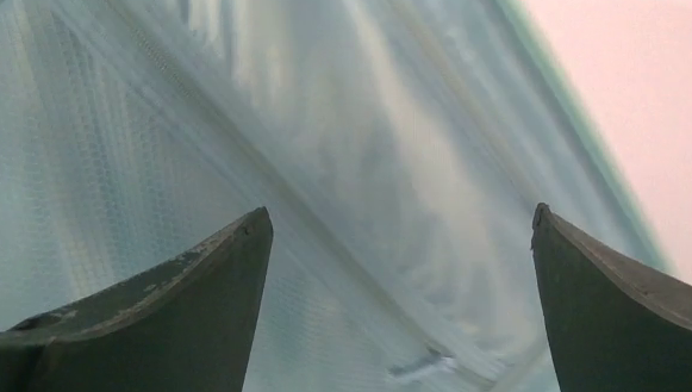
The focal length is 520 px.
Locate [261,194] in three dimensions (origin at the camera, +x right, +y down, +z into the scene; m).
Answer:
(-0.040, -0.001, 0.257)

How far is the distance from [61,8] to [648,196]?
37.4cm

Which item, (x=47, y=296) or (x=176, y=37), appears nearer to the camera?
(x=176, y=37)

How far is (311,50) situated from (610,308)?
7.23 inches

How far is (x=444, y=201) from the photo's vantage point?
0.27m

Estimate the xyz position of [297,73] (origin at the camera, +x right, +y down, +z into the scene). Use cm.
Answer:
(-2.2, -5.7, 24.0)

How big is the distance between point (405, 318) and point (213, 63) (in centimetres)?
17.0

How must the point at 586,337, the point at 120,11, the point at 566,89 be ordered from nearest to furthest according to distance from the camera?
the point at 586,337, the point at 120,11, the point at 566,89

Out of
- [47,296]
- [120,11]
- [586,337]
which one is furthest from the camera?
[47,296]

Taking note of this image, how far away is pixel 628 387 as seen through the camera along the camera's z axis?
8.3cm

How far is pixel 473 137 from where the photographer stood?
0.880ft

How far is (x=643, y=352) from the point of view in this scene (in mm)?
78

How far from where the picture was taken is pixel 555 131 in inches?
11.37

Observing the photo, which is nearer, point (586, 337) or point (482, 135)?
point (586, 337)

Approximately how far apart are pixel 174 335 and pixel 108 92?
166mm

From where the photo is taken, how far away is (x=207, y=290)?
0.11m

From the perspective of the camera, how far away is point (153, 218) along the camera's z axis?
251 millimetres

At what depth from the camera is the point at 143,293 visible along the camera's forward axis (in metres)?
0.09

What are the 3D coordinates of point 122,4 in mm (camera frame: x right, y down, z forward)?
(-90, -78, 215)

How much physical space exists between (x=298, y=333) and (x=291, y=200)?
0.08m

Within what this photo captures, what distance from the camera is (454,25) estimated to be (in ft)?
0.83

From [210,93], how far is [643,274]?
0.19 meters

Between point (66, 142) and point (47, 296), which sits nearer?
point (66, 142)
